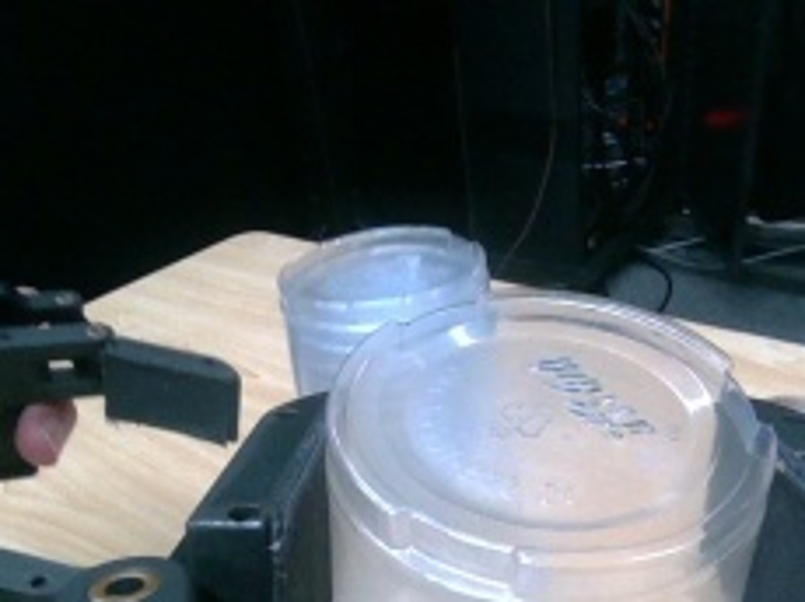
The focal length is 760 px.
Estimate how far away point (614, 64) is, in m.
1.947
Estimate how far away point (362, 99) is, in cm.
169.1
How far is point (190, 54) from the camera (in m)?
1.226
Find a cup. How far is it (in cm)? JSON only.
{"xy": [379, 274], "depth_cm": 17.6}
